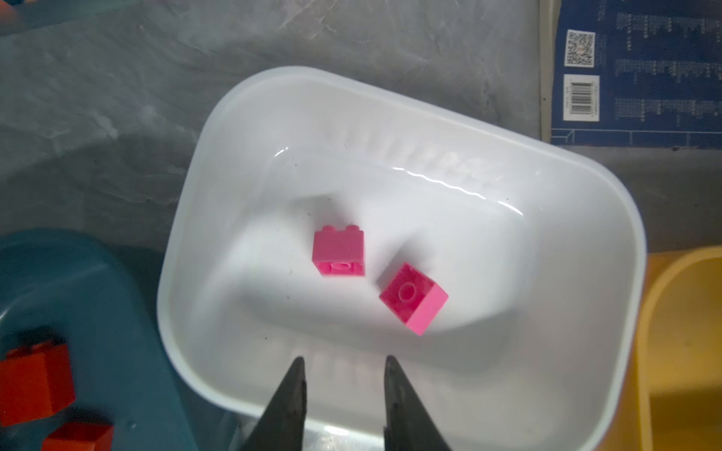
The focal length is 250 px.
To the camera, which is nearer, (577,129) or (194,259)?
(194,259)

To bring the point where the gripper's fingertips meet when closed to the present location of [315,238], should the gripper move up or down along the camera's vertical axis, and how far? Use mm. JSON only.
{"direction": "up", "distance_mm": 43}

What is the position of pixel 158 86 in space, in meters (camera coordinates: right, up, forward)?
(-0.145, 0.099, 0.190)

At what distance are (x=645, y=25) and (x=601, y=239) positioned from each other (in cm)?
19.3

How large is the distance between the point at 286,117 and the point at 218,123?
0.048m

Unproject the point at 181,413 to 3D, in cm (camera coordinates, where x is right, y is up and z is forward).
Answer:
(-8.5, -8.8, 12.6)

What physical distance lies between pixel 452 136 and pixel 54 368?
292 mm

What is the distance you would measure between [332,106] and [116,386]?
234mm

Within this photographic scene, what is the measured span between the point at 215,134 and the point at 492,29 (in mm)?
229

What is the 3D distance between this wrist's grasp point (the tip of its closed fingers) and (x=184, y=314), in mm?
96

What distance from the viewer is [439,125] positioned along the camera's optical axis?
144mm

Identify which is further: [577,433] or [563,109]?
[563,109]

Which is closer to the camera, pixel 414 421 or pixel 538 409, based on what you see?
pixel 414 421

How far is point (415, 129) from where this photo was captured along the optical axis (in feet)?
0.510

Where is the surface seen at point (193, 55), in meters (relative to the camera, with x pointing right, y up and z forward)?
(-0.119, 0.123, 0.192)

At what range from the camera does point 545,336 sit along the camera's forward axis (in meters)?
0.168

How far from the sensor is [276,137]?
0.183 metres

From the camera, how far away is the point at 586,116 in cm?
20.3

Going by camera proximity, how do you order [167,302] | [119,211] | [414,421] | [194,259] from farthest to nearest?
[119,211]
[194,259]
[167,302]
[414,421]

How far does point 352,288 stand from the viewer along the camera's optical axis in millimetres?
190

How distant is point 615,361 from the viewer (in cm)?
13.7

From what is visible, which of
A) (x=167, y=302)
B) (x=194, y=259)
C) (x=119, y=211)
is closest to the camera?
(x=167, y=302)

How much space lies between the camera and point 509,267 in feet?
0.644

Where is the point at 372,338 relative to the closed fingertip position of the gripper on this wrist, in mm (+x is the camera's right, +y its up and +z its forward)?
(16, -27, 93)

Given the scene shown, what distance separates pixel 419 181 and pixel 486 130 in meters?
0.064

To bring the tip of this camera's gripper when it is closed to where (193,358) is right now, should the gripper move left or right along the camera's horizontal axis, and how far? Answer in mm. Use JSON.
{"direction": "left", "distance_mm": 77}

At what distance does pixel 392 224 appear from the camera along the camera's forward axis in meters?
0.194
